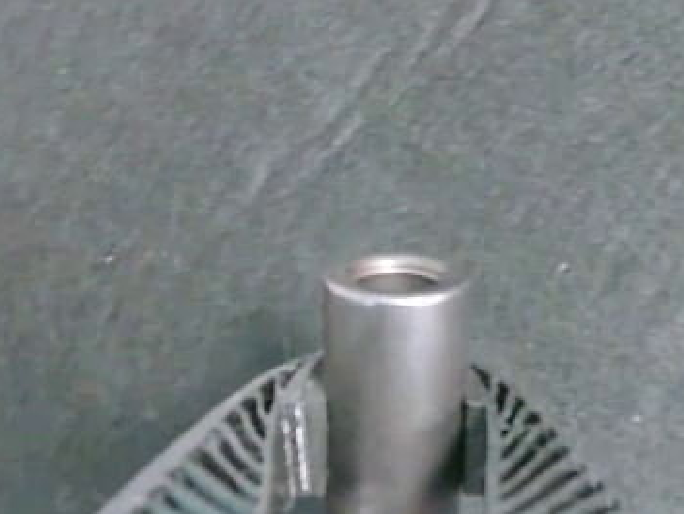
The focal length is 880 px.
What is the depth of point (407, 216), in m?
0.175
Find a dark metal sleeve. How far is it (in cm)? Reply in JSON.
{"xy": [394, 361], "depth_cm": 11.6}
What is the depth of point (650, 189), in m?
0.164
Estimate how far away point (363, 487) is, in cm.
12.2
